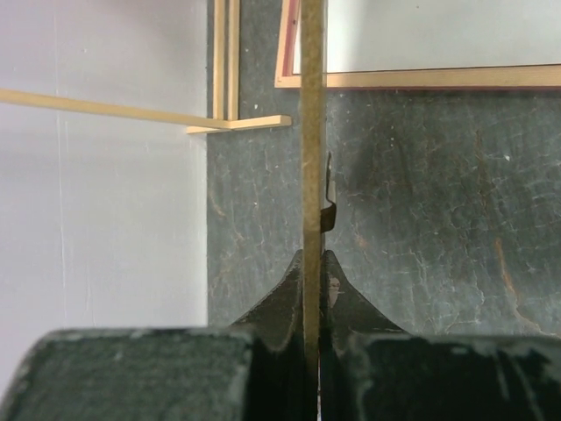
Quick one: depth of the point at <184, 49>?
Around 73.3 centimetres
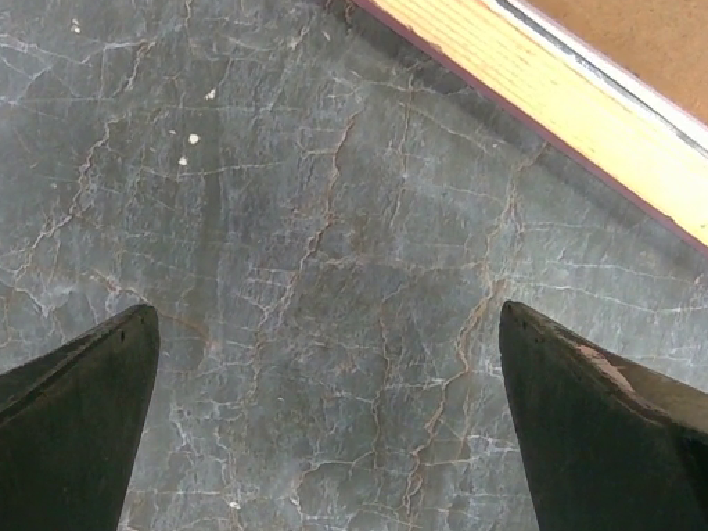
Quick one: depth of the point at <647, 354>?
Around 18.6 centimetres
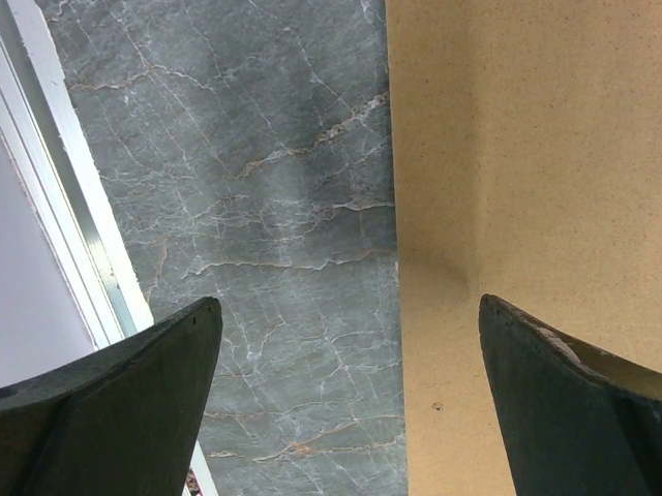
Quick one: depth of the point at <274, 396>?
Around 20.1 centimetres
